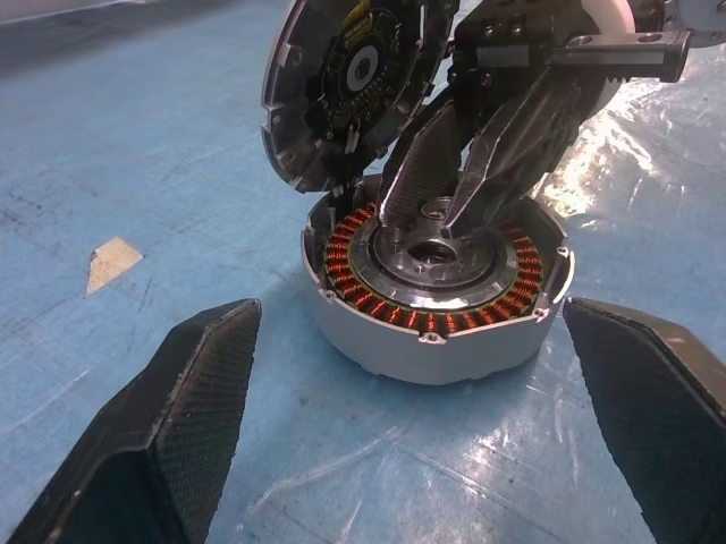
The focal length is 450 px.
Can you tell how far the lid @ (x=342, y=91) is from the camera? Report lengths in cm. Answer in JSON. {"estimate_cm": 15.0}
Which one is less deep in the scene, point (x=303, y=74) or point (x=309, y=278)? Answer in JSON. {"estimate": "point (x=303, y=74)"}
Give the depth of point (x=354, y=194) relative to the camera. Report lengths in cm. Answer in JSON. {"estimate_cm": 18.4}
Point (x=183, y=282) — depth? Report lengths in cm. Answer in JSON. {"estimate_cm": 19.1}
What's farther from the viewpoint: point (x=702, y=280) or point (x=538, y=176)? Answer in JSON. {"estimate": "point (x=702, y=280)"}
